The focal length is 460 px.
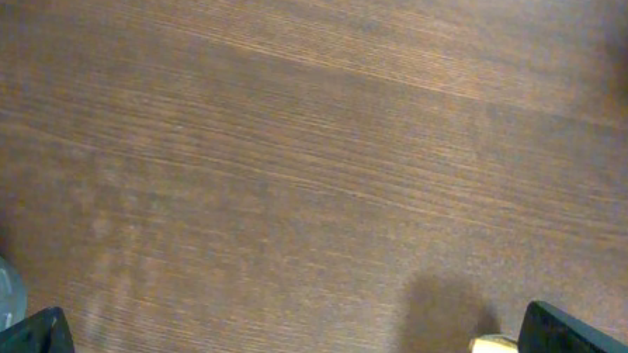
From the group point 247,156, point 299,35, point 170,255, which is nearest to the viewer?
point 170,255

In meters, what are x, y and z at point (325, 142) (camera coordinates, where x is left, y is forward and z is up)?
(-0.009, 0.369, 0.027)

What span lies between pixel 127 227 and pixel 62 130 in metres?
0.093

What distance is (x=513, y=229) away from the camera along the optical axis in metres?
0.371

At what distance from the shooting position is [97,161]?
0.345 metres

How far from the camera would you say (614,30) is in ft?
1.383

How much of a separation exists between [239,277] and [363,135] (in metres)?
0.148

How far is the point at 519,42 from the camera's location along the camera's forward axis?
40.8cm

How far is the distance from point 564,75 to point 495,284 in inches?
7.74

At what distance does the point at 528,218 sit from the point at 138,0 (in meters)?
0.371

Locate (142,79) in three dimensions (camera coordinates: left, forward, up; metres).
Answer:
(0.139, 0.363, 0.078)

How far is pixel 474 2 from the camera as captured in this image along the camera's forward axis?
41.2 centimetres

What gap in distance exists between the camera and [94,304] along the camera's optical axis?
32.4 centimetres

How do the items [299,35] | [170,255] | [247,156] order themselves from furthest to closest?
[299,35] > [247,156] > [170,255]

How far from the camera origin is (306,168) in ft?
1.190

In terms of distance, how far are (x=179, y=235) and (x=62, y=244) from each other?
8.5 cm

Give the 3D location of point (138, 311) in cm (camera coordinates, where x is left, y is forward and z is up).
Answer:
(12.7, 32.7, -9.8)

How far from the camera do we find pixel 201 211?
346 millimetres

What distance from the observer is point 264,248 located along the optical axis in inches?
13.62

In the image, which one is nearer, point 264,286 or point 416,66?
point 264,286

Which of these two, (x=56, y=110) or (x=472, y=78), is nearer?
(x=56, y=110)

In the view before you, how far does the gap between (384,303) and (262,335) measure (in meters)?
0.094
